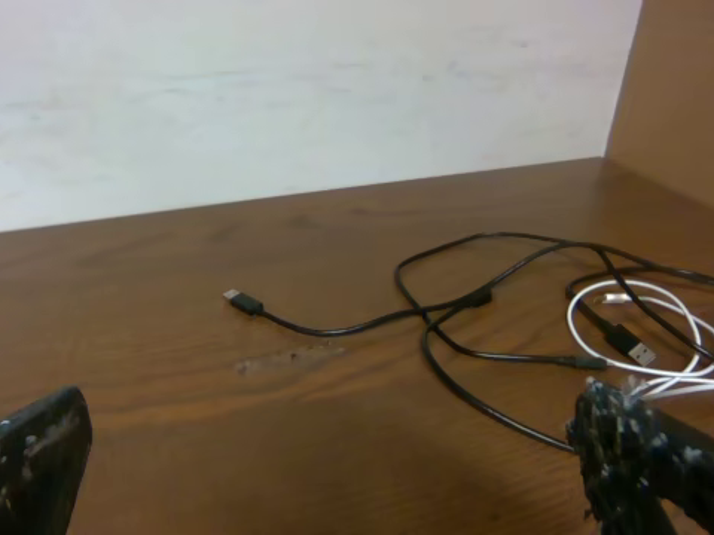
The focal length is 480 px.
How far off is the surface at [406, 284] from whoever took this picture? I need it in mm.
roughly 448 millimeters
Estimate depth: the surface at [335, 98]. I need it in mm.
roughly 575 millimeters
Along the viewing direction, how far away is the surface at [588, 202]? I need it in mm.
roughly 603 millimeters
